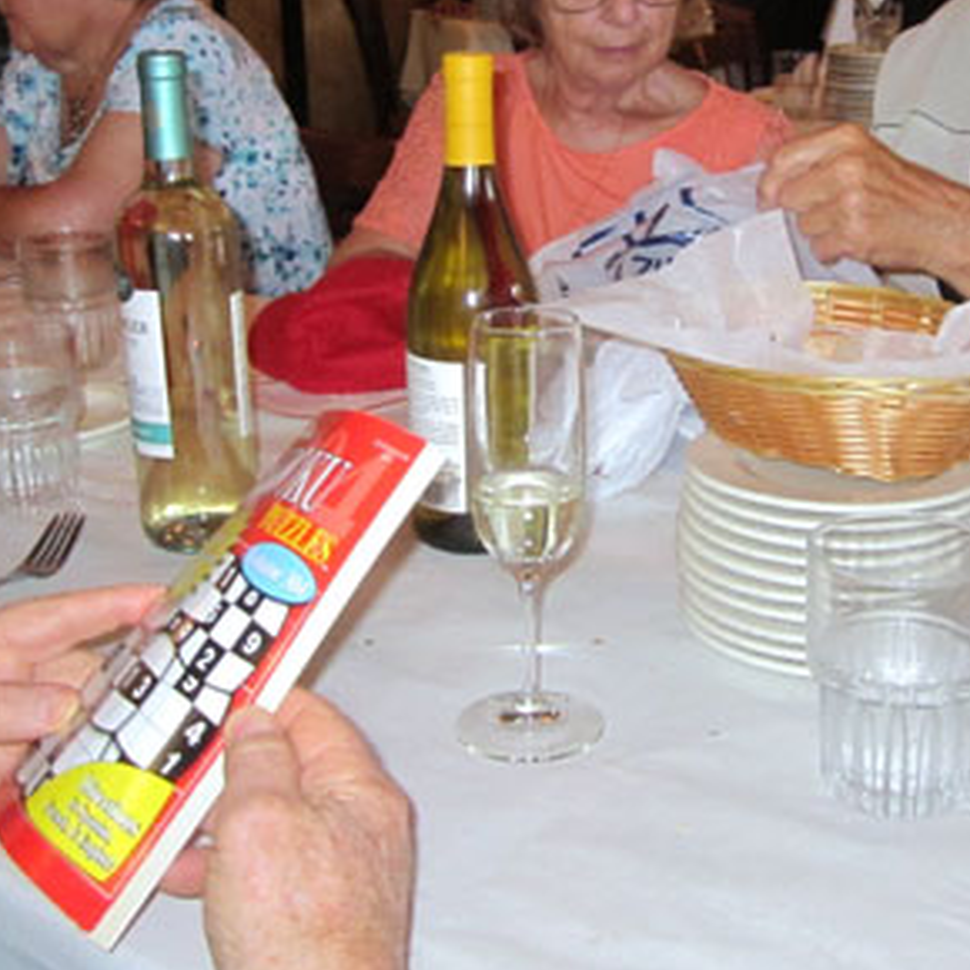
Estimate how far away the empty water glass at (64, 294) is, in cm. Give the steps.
Endpoints: (86, 232), (86, 372)
True size ~ 17.5 cm
Size in the image = 372 - 232 = 140 px
Focal length ~ 1470 px
Distance = focal length * true size / size in the image = 1470 * 17.5 / 140 = 183.8 cm
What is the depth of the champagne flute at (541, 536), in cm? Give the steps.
Endpoints: (532, 304), (529, 761)
True size ~ 31.9 cm
Size in the image = sqrt((532 - 529)**2 + (761 - 304)**2) = 457 px
Distance = focal length * true size / size in the image = 1470 * 31.9 / 457 = 102.6 cm
